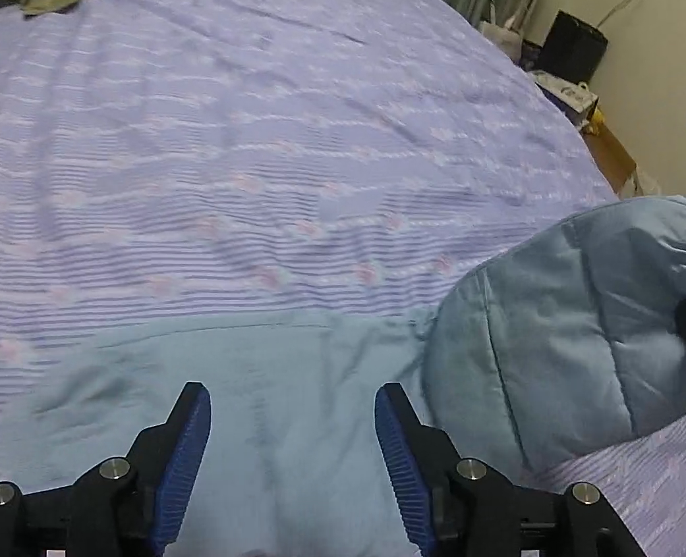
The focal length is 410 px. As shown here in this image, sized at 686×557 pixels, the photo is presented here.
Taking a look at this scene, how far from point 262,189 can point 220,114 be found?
124 mm

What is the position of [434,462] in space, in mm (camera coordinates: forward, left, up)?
(77, -20, -38)

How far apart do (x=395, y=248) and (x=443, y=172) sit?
0.14 meters

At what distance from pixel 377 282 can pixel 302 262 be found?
66 millimetres

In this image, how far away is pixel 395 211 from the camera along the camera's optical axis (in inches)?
15.47

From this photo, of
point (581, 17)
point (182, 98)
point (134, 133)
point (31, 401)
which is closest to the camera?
point (31, 401)

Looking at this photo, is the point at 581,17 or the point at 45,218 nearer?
the point at 45,218

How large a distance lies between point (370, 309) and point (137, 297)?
18.6 cm

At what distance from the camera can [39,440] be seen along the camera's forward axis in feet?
0.68

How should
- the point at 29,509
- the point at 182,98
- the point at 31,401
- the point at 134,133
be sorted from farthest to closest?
the point at 182,98 → the point at 134,133 → the point at 31,401 → the point at 29,509

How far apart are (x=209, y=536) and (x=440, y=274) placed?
0.942ft

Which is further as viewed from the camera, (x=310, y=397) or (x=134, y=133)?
(x=134, y=133)

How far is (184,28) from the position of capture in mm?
535

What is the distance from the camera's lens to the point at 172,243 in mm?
314

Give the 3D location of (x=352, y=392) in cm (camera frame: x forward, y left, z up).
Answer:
(27.9, -0.7, -8.0)

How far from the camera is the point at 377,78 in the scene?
0.54 meters

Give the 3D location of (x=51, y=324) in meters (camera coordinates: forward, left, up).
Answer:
(0.251, 0.222, -0.034)

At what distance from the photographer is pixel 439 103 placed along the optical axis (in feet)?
1.78

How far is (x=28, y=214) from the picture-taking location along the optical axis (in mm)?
290

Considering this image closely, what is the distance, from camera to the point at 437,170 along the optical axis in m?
0.45

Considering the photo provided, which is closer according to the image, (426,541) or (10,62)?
(426,541)

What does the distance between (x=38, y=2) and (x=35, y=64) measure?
431mm

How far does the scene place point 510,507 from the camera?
63mm
